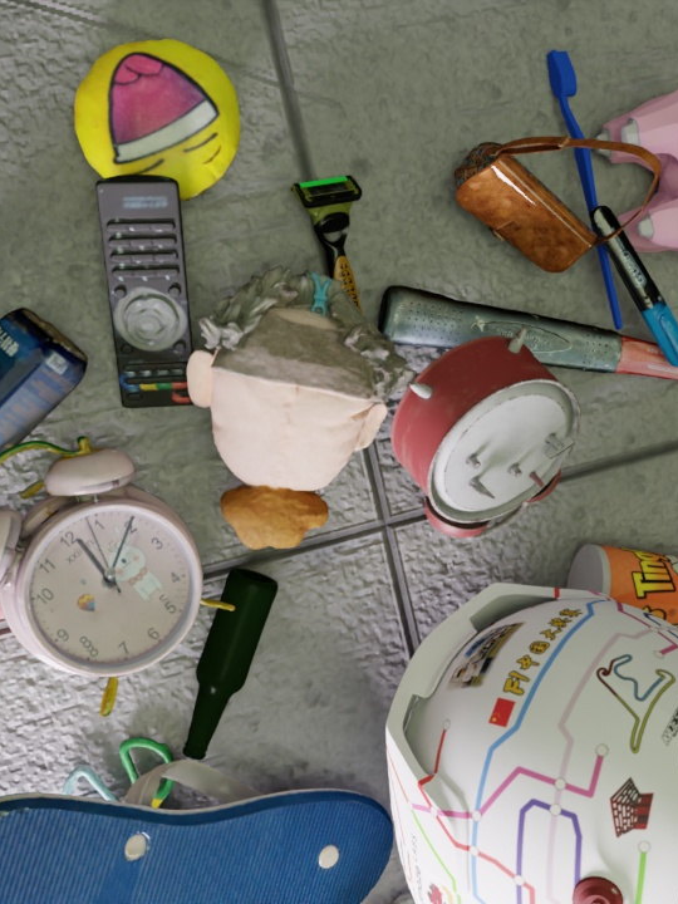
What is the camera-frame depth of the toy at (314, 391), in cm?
70.0
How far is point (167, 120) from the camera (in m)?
0.652
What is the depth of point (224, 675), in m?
0.718
